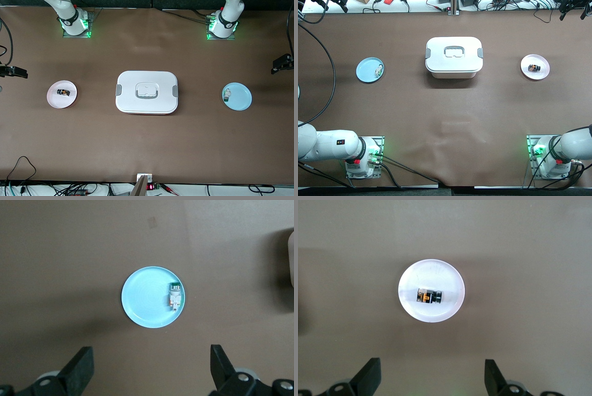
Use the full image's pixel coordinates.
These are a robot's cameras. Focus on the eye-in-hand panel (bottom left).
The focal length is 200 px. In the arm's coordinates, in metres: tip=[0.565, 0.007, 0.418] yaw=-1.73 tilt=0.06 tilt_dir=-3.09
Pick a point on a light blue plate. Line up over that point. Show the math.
Light blue plate: at (146, 301)
Going straight down, the gripper lands at: (160, 274)
Gap right in the image ~ -0.044 m
Gap up in the image ~ -0.080 m
Image right, in the arm's axes = (cos(yaw), sin(yaw)) = (cos(-1.73), sin(-1.73)) = (-0.159, -0.987)
Image up, in the arm's axes = (-sin(yaw), cos(yaw)) = (0.987, -0.159)
Move = gap right * image right + gap up * image up = -0.044 * (-0.159, -0.987) + (-0.080) * (0.987, -0.159) = (-0.072, 0.056) m
Target = tip + move = (0.565, 0.007) + (-0.072, 0.056) = (0.493, 0.063) m
Length of the move = sqrt((-0.072)**2 + 0.056**2) = 0.091 m
Already lined up (within 0.02 m)? 0.091 >= 0.02, so no
